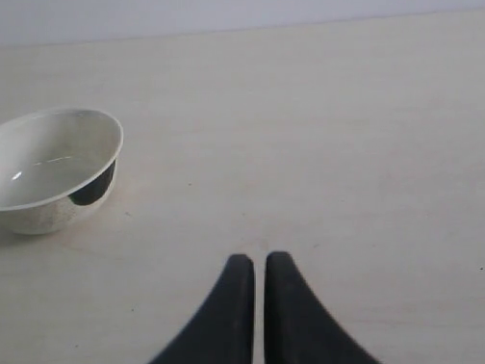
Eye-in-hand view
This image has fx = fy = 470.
1. Determine how far the end effector tips are from the white bowl seen at (38, 174).
(A) 0.18 m
(B) 1.24 m
(C) 0.35 m
(D) 0.65 m
C
